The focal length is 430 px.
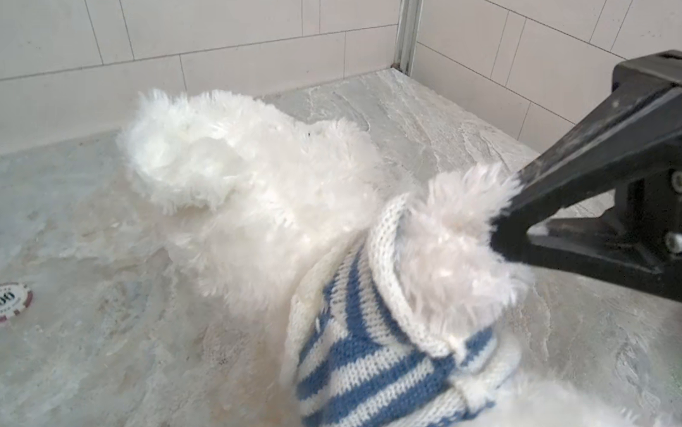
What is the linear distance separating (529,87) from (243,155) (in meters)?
0.71

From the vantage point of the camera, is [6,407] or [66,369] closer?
[6,407]

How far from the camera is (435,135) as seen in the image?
70.2cm

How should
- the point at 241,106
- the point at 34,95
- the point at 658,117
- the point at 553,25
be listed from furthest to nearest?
the point at 553,25 > the point at 34,95 > the point at 241,106 > the point at 658,117

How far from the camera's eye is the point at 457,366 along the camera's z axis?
0.443ft

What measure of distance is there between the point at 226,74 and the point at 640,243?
27.44 inches

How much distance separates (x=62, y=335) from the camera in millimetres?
408

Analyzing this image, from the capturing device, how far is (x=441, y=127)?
2.374ft

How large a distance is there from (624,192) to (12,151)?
695mm

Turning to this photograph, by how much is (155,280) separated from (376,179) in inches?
12.81

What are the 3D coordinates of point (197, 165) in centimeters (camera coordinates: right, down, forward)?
(-5.2, -1.7, 17.5)

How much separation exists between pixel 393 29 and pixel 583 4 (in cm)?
39.2

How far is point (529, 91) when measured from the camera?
74.7cm

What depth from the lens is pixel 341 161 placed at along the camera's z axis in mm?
203

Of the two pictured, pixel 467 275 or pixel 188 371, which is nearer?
pixel 467 275

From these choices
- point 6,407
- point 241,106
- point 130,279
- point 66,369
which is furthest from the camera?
point 130,279

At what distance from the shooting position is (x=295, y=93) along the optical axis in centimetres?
77.5

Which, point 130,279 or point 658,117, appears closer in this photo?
point 658,117

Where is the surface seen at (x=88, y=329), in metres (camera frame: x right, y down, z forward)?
(-0.211, 0.094, 0.413)

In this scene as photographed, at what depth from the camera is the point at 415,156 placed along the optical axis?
65.3 cm

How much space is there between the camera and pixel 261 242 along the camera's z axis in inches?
7.23

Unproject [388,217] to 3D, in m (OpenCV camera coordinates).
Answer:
(0.016, 0.002, 0.143)

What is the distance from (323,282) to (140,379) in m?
0.28
